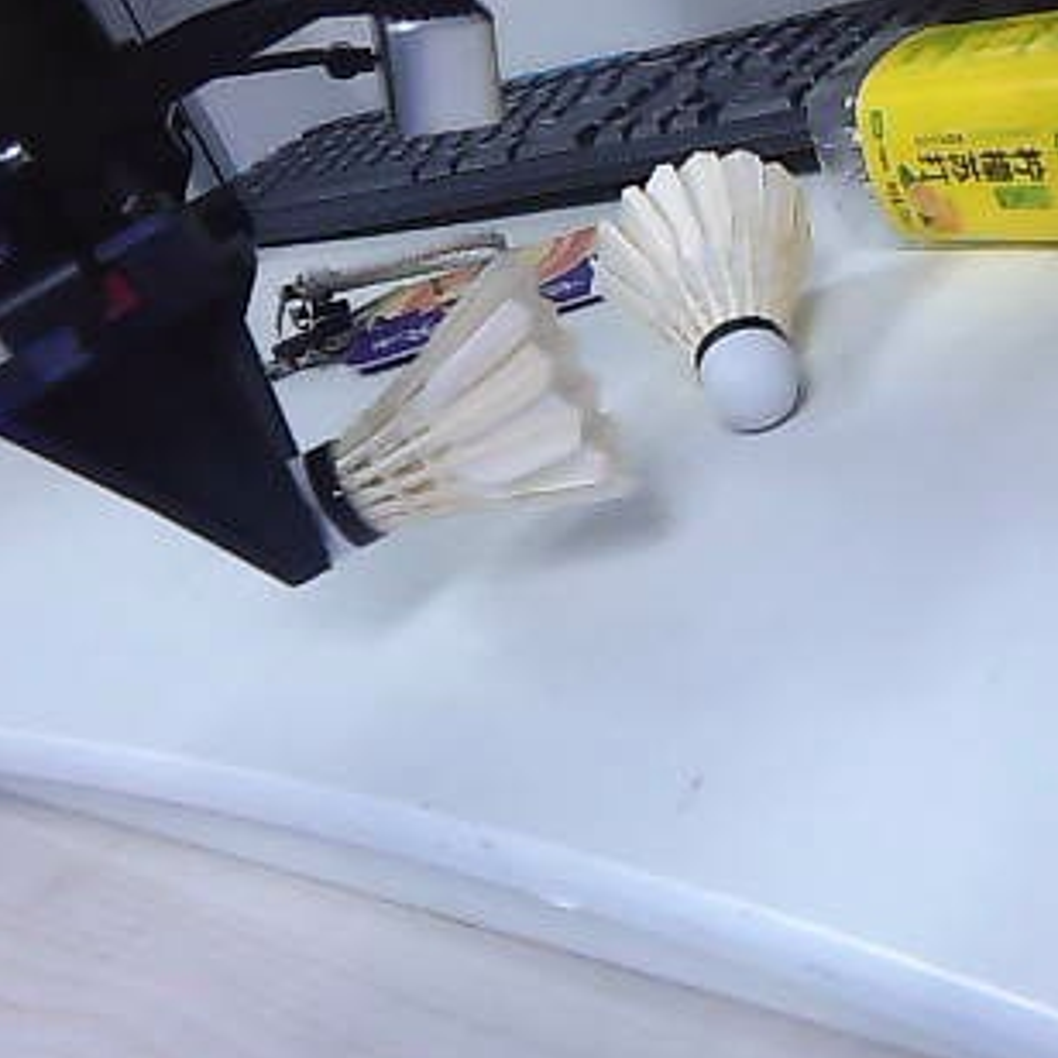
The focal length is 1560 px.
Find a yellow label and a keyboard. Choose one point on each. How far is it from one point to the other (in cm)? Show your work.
Yellow label: at (984, 108), depth: about 42.6 cm
Keyboard: at (585, 125), depth: about 63.9 cm
Offset across the image: about 13.6 cm
Depth offset = 63.9 - 42.6 = 21.3 cm
Total distance = sqrt(offset across the image^2 + depth offset^2) = sqrt(13.6^2 + 21.3^2) = 25.3 cm
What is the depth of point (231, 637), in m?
0.430
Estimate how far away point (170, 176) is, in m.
0.300
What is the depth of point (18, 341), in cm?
29.6
